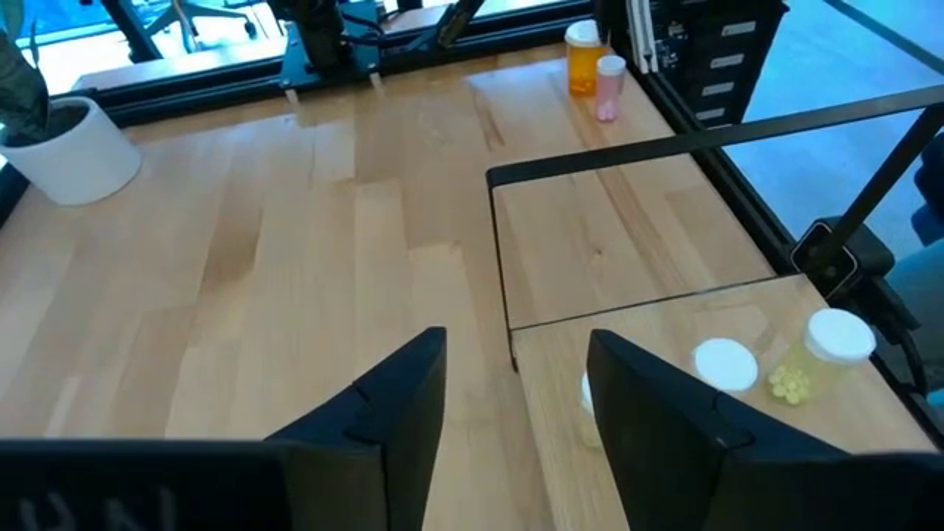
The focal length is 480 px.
### Tell me the sideways offset of the small pink bottle at pixel (x=611, y=65) relative to the end effector.
[1] left 5 inches [2] right 5 inches
[2]

### How much distance separates the camera from the small pink bottle at pixel (x=611, y=65)?
[1] 18 inches [2] 12 inches
[1]

### For alignment with the small pink bottle at pixel (x=611, y=65), how much vertical motion in the tool frame does the gripper need?
[1] down 3 inches [2] up 3 inches
[2]

